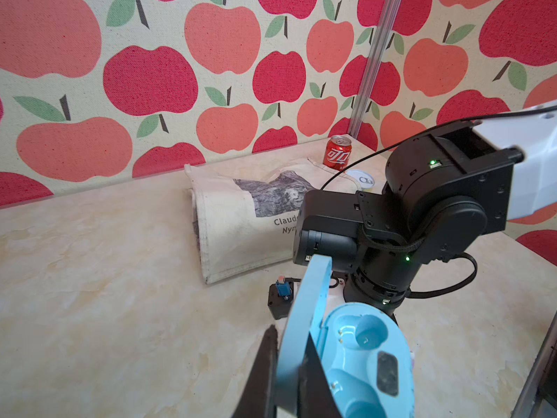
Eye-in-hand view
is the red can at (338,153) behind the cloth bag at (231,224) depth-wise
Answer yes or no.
yes

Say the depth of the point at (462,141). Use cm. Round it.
Looks like 18 cm.

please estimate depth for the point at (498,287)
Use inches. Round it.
It's roughly 18 in from the lens.

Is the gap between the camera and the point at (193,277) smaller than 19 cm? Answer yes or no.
no

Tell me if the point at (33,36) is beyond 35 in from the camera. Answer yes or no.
no

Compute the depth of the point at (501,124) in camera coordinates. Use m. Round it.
0.17 m or so.

